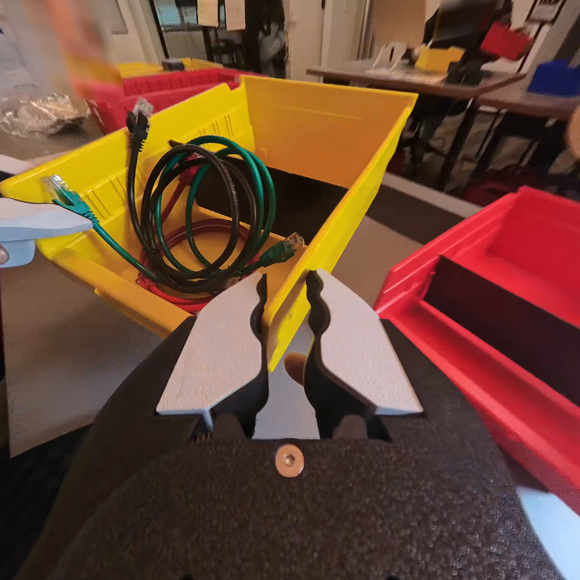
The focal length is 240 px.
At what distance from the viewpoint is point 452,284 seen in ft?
0.91

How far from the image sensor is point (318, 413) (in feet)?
0.77

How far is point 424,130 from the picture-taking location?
176.8 cm

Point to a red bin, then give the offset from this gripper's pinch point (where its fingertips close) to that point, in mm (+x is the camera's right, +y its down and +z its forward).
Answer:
(502,314), offset (218, 33, 106)

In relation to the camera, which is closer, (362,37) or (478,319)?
(478,319)

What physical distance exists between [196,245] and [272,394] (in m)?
0.18

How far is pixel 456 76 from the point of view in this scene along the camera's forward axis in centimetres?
129.9

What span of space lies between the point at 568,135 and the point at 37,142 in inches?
41.48

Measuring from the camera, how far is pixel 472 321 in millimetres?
282

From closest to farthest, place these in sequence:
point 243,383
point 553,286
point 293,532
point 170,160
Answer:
point 293,532
point 243,383
point 170,160
point 553,286

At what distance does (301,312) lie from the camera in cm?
17.2

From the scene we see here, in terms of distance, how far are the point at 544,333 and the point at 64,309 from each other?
55.4 cm

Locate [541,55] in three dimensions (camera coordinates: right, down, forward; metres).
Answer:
(2.954, -2.759, 2.858)

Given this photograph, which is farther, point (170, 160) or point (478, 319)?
point (478, 319)

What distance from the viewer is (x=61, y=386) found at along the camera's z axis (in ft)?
0.86

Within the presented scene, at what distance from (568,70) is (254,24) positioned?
2.77 meters

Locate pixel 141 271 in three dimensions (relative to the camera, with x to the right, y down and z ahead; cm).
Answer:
(-12.8, -1.6, 20.9)

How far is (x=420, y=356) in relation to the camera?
0.08 m
